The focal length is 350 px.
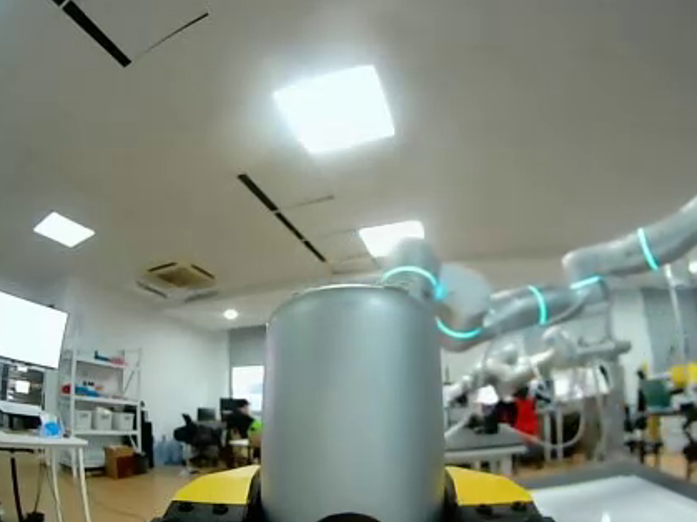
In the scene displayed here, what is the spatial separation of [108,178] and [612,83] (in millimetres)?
3675

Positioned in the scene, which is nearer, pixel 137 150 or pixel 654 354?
pixel 137 150

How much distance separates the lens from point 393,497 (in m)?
0.065

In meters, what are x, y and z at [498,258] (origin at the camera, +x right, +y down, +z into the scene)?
(1.770, -0.073, 3.937)

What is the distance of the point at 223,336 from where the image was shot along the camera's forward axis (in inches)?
234.65

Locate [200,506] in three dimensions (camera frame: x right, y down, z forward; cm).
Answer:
(-3.8, 5.9, 6.6)

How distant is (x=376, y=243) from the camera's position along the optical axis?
3.686m

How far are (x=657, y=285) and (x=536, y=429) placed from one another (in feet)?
9.964

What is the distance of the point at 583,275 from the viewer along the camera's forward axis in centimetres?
68.7

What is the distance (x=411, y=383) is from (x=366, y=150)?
8.182ft

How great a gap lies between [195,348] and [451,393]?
483.7 cm

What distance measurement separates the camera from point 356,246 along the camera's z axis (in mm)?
3786

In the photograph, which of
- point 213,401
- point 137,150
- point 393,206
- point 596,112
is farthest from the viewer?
point 213,401

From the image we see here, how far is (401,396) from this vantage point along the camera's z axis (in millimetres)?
76

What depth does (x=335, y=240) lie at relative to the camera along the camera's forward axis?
3.629 metres

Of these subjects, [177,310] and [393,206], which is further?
[177,310]

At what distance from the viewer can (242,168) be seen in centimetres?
252.6

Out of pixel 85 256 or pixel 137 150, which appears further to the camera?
pixel 85 256

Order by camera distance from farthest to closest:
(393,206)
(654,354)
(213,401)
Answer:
(213,401)
(654,354)
(393,206)

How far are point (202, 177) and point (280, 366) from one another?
2.801 meters

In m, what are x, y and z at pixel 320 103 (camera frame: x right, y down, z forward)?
(-0.165, -0.915, 1.894)

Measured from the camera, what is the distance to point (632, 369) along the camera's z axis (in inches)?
148.52

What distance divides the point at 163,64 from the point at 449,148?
1.951m
